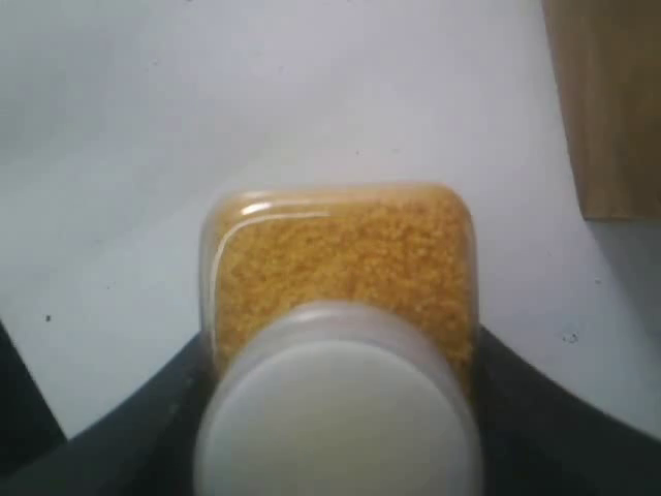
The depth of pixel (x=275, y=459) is 6.7 centimetres.
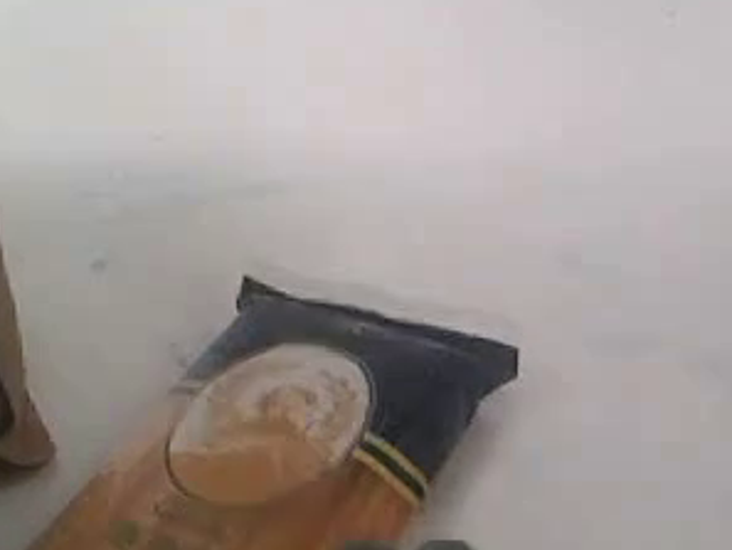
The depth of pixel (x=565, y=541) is 35.0 centimetres.
